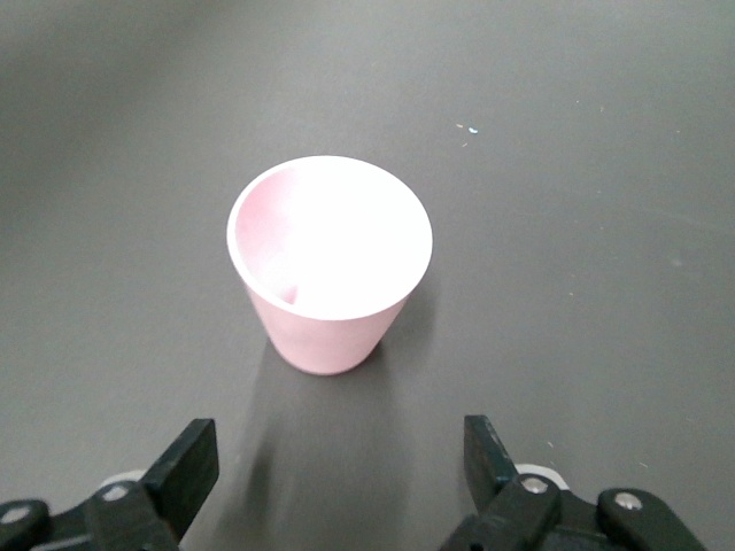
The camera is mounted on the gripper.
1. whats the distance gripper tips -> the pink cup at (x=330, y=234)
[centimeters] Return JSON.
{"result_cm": 9.5}
